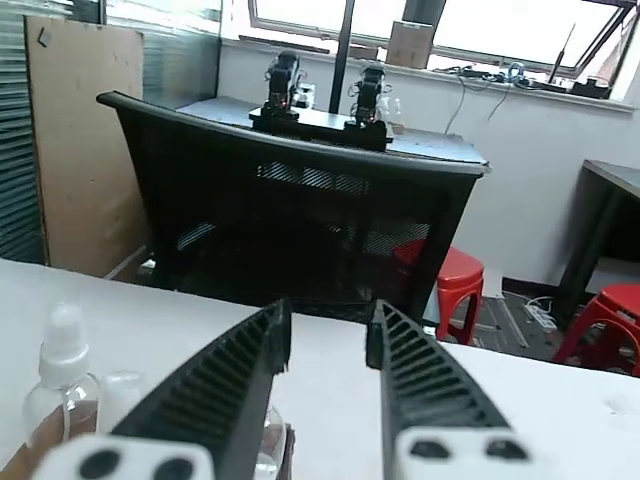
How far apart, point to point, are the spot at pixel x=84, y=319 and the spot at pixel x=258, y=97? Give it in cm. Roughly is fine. 187 cm.
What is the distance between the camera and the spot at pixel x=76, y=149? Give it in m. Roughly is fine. 1.15 m.
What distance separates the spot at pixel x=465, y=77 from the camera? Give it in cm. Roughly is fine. 205 cm.
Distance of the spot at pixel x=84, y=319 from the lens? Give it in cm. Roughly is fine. 46 cm.
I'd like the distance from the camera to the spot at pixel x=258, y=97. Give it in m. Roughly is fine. 2.16 m.
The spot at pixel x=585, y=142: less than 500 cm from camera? Yes.
